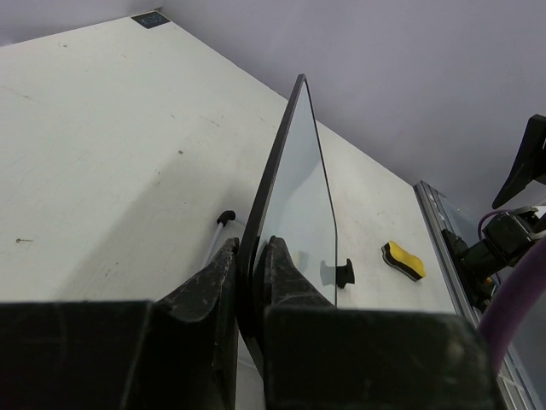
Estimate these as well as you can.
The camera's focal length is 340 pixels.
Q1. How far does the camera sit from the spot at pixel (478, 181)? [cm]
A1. 84 centimeters.

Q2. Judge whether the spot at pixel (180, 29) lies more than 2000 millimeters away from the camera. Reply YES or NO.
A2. NO.

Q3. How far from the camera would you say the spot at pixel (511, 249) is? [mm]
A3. 567 millimeters.

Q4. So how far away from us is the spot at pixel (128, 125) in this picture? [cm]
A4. 38 centimeters.

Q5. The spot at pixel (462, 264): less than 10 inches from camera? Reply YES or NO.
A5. NO.

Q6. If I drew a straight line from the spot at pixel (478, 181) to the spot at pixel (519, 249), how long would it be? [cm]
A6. 34 centimeters.

